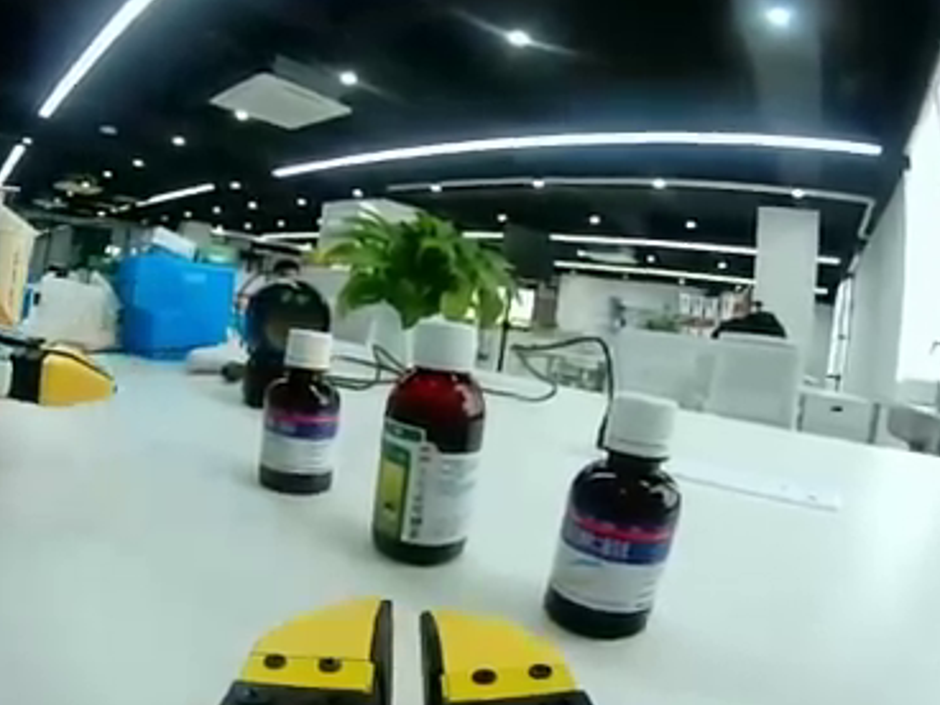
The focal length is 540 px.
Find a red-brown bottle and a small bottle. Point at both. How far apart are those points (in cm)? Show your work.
Red-brown bottle: pixel (430, 440), depth ≈ 23.9 cm
Small bottle: pixel (302, 415), depth ≈ 31.2 cm
Difference in the image plane ≈ 7.5 cm
Depth difference = 31.2 - 23.9 = 7.3 cm
Distance = sqrt(difference in the image plane^2 + depth difference^2) = sqrt(7.5^2 + 7.3^2) = 10.5 cm
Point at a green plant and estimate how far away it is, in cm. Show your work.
Position in the image: (415, 266)
Edge pixels: (345, 266), (511, 274)
Apparent span = sqrt((511 - 345)^2 + (274 - 266)^2) = 166 px
Physical span ≈ 31.0 cm
Distance from the camera = focal length * physical span / apparent span = 540 * 31.0 / 166 = 100.8 cm
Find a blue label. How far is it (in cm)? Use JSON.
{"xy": [616, 547], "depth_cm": 18.6}
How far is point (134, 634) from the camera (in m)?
0.15
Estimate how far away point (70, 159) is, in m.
5.14
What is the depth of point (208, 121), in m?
4.69
